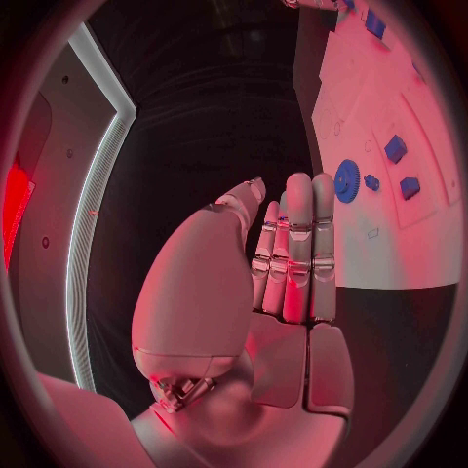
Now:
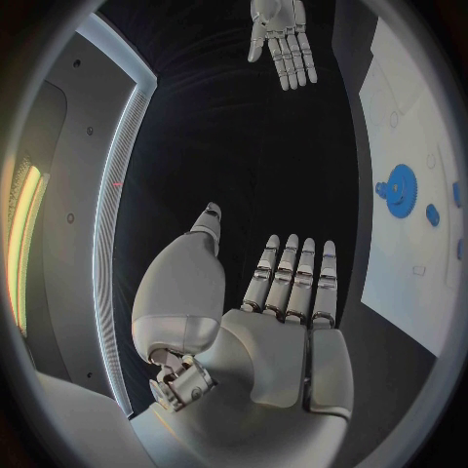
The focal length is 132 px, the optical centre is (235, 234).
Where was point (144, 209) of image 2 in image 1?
[119, 238]
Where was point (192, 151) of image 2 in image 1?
[167, 182]
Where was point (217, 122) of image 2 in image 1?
[191, 154]
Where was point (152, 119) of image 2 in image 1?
[130, 149]
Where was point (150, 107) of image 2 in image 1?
[128, 137]
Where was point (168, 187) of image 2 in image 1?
[143, 217]
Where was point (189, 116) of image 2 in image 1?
[165, 148]
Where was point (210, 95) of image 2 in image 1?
[185, 129]
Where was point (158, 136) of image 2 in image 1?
[135, 166]
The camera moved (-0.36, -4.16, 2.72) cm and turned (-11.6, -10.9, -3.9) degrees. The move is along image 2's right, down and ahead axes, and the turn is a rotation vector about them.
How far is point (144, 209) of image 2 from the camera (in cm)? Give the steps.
Same point in image 1: (119, 238)
Lens distortion: too large to triangulate
Depth by eye: about 88.8 cm
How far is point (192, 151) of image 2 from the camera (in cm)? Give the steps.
Same point in image 1: (167, 182)
Lens distortion: too large to triangulate
Depth by eye: about 76.3 cm
